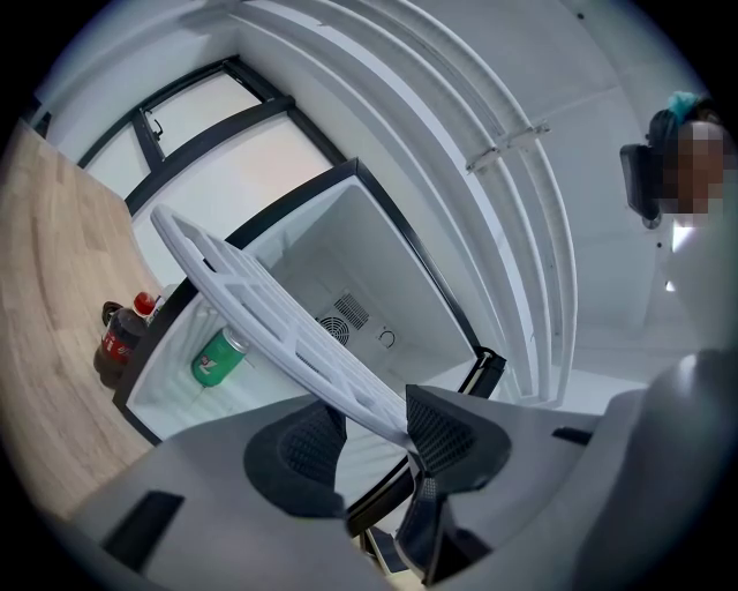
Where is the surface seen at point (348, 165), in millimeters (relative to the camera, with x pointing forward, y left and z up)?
(181, 28, 160)

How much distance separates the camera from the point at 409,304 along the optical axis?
12.33 inches

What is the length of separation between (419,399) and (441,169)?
1066 millimetres

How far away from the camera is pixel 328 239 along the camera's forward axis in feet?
1.138

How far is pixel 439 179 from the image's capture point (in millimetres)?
812

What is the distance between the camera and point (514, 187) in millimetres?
585

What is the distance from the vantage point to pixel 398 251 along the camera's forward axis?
230 millimetres

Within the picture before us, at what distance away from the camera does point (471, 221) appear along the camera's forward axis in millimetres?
877

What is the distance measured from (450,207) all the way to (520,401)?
248.7 cm

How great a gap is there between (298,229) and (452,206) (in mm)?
977

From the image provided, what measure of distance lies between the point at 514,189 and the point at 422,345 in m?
0.839

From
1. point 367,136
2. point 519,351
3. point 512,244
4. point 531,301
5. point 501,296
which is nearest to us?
point 367,136

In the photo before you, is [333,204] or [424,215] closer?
[333,204]

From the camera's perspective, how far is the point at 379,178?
0.835 m

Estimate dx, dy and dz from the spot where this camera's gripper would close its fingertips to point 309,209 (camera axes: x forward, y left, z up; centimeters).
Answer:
(5.8, 7.5, 14.7)

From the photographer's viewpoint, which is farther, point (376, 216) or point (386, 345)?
point (386, 345)

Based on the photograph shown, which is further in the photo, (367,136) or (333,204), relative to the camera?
(367,136)

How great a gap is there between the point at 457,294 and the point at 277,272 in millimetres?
1094

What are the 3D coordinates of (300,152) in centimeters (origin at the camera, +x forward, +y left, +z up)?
(78.9, 41.3, 83.2)

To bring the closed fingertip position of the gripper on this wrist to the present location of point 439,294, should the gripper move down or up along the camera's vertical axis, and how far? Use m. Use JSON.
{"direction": "up", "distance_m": 0.056}

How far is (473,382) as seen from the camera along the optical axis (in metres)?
0.272

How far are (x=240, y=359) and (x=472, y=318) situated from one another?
130.2cm

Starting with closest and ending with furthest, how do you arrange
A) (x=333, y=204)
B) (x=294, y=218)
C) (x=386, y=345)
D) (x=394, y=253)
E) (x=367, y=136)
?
1. (x=294, y=218)
2. (x=333, y=204)
3. (x=394, y=253)
4. (x=386, y=345)
5. (x=367, y=136)

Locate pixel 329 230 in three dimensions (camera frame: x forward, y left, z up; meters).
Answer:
(0.292, 0.076, 0.118)

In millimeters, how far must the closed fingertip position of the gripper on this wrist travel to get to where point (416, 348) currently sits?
331

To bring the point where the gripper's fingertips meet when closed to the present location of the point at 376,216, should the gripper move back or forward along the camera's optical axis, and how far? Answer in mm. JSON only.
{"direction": "forward", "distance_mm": 97}

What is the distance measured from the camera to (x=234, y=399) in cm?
26.4
